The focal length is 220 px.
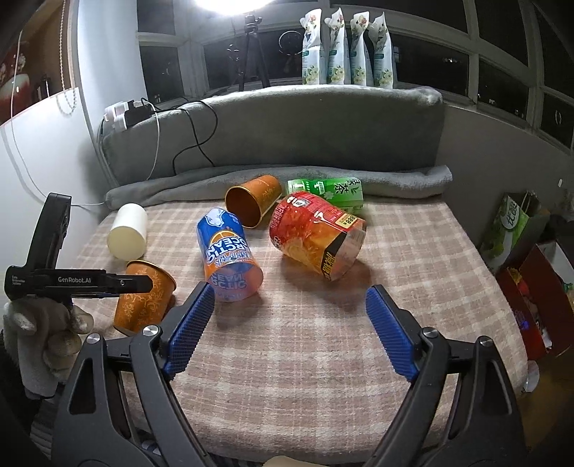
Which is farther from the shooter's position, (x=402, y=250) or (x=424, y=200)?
(x=424, y=200)

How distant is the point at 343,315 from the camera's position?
0.726 feet

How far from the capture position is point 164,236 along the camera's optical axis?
0.364 metres

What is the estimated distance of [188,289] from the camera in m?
0.269

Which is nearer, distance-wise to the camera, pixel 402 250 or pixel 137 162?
pixel 402 250

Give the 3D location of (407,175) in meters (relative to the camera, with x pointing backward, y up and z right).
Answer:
(-0.364, 0.096, 0.221)

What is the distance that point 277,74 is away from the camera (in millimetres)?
991

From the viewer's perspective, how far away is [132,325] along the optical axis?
0.563ft

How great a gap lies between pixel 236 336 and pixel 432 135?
480 millimetres

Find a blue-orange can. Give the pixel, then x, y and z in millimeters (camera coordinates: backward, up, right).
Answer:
[228,253], at (-226, -28, -63)

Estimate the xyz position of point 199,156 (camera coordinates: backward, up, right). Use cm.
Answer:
(-43.5, 15.3, -19.3)

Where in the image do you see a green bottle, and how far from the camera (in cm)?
(330, 192), 32.2 cm

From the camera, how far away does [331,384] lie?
16.3cm

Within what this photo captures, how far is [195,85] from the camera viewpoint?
93.2 cm

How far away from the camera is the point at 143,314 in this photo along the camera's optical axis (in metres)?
0.187

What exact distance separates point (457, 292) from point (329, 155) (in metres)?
0.330

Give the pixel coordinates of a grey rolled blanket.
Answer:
(283, 176)

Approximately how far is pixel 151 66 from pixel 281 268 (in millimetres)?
1081

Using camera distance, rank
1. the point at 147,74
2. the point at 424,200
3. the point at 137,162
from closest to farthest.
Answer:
the point at 424,200, the point at 137,162, the point at 147,74

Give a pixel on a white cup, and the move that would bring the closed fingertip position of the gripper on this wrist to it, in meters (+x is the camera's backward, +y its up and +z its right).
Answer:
(129, 232), offset (-0.162, 0.028, -0.259)

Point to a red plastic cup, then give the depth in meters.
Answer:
(316, 234), 0.229 meters

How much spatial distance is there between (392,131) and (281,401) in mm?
450
